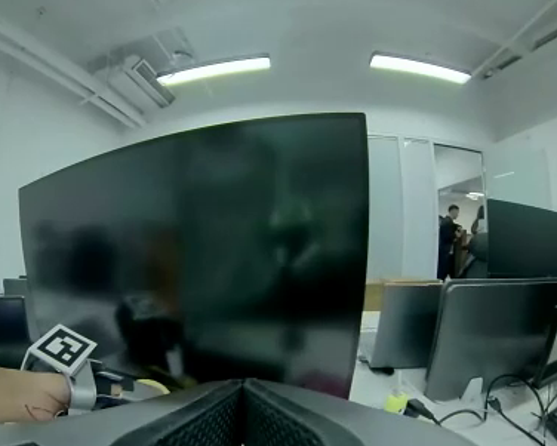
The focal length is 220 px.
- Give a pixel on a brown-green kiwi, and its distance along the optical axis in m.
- This photo doesn't show any brown-green kiwi.
